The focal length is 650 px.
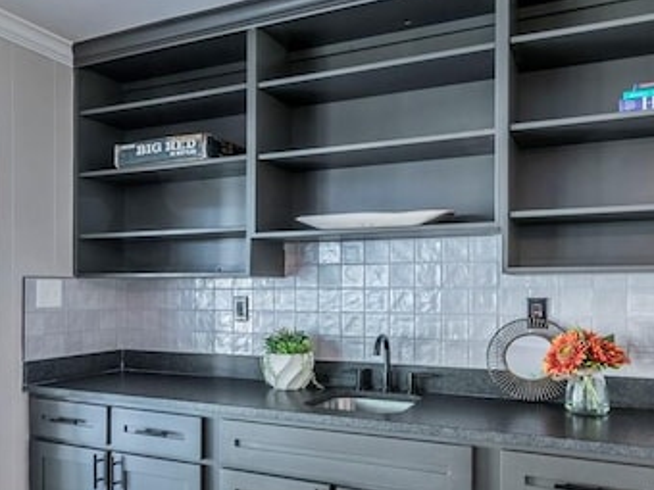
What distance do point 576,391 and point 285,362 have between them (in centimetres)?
107

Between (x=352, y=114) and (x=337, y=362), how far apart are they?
1046 mm

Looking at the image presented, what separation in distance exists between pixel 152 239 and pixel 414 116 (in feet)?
4.53

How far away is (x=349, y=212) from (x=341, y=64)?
0.62 metres

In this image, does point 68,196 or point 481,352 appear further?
point 68,196

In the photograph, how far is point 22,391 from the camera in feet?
8.88

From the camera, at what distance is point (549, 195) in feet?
7.91

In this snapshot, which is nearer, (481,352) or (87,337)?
(481,352)

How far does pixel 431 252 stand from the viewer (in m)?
2.62

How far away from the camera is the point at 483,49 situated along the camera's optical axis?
2.22 m

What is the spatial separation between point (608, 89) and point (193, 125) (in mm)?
1823

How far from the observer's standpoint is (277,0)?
2.51 m

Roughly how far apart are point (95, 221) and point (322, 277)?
115cm

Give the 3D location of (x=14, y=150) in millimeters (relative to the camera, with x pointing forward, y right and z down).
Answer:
(2712, -1322, -397)

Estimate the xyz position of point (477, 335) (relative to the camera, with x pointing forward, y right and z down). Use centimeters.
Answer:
(252, 58, 35)

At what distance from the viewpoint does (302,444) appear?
217 centimetres

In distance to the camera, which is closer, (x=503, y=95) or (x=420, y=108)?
(x=503, y=95)

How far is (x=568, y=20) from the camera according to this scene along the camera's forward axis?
7.81 ft

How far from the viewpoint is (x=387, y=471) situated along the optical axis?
6.72 feet

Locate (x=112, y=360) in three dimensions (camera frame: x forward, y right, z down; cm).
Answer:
(317, -106, 57)

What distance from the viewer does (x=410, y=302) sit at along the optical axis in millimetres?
2643
